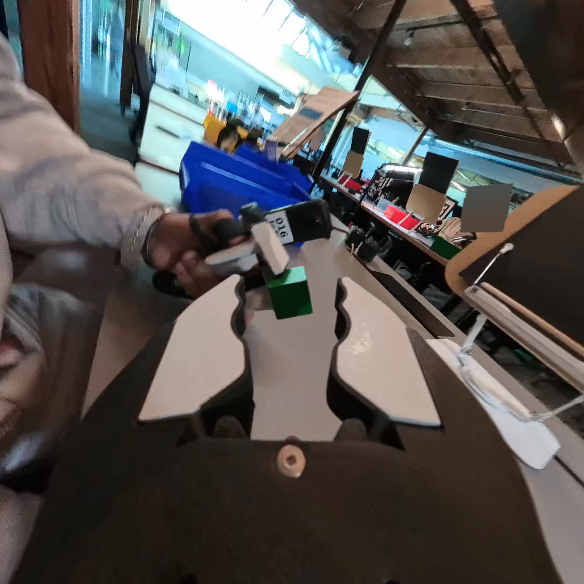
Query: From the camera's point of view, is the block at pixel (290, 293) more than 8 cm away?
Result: Yep
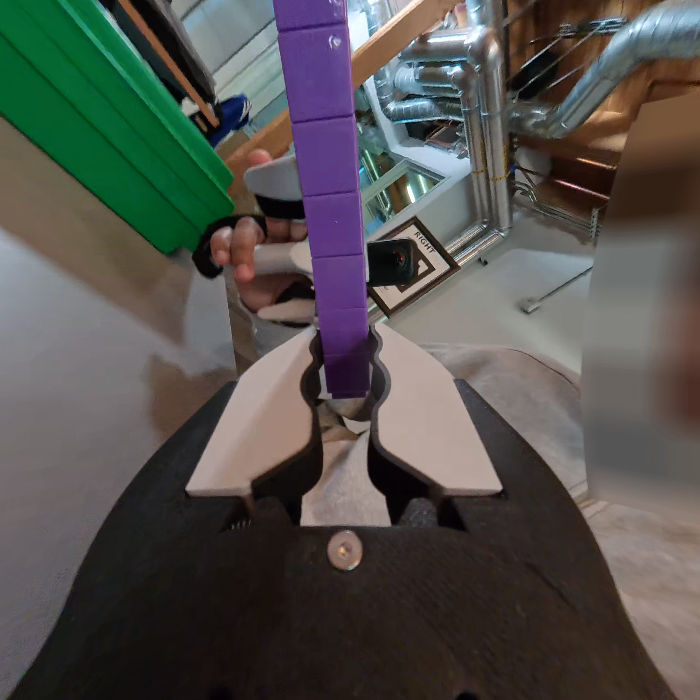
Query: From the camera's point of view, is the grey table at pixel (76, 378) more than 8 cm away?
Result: Yep
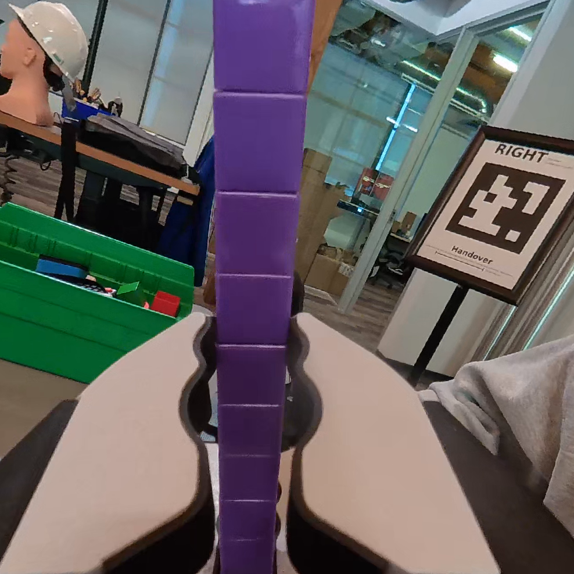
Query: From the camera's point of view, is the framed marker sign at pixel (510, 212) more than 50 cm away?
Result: Yep
